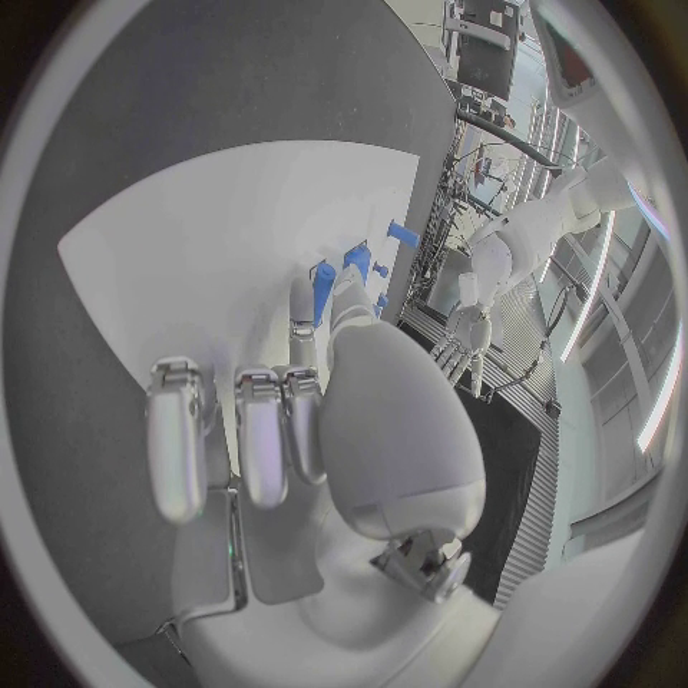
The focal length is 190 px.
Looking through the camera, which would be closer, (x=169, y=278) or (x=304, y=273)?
(x=169, y=278)

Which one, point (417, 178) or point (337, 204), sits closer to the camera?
point (337, 204)

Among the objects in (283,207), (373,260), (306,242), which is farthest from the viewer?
(373,260)

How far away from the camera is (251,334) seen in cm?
12.2

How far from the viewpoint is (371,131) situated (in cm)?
13.3

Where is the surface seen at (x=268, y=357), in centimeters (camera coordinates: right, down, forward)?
(-5.5, 0.9, 14.8)

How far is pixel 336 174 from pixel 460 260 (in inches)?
48.50

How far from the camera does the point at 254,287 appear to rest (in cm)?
10.8

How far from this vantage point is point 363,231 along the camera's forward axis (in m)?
0.190

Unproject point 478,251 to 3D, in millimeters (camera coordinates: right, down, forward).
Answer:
(249, -132, 275)

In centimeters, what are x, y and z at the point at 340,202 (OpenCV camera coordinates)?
(0.2, -9.1, 13.9)

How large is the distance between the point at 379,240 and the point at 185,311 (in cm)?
22.3

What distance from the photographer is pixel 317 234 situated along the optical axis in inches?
5.30

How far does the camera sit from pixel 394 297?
0.548 meters

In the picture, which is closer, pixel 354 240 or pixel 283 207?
pixel 283 207

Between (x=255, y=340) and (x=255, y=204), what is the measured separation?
72 mm

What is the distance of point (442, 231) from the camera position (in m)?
0.664

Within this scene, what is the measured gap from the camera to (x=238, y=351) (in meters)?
0.117

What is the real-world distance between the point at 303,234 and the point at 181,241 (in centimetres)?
7.8

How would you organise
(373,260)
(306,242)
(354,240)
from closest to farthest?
1. (306,242)
2. (354,240)
3. (373,260)

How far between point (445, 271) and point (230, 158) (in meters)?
1.146

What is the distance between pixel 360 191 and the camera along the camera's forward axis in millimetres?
154

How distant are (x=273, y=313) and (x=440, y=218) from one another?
2.481ft
